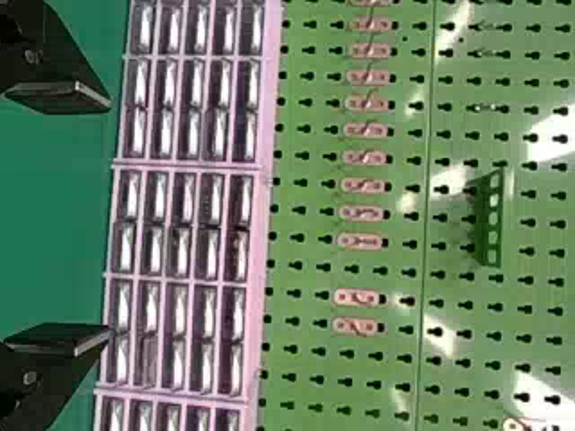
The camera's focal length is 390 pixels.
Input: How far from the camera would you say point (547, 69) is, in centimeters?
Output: 68.6cm.
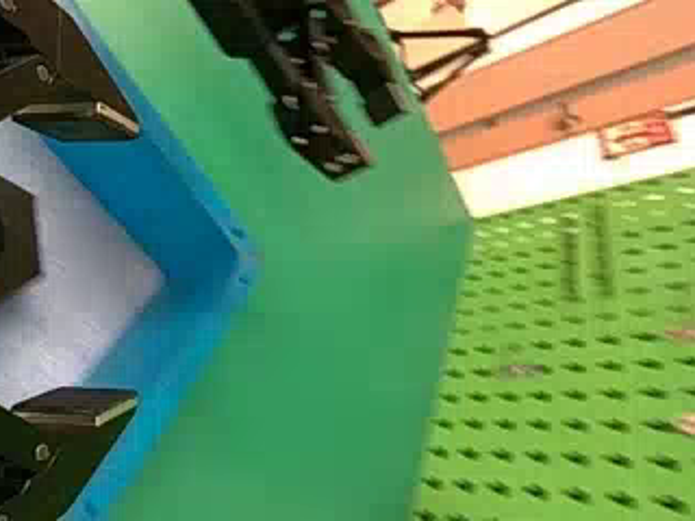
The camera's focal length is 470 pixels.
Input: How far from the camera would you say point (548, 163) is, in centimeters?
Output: 140.0cm.
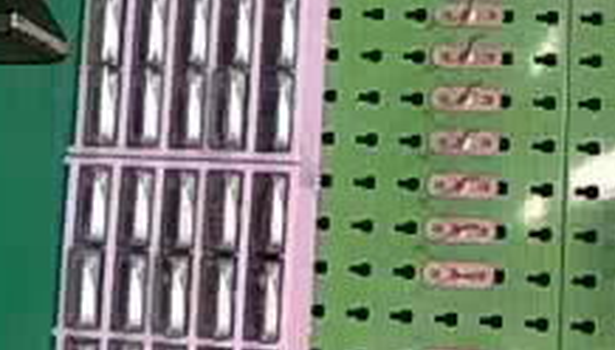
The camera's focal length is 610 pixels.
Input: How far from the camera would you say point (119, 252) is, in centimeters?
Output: 56.6cm.
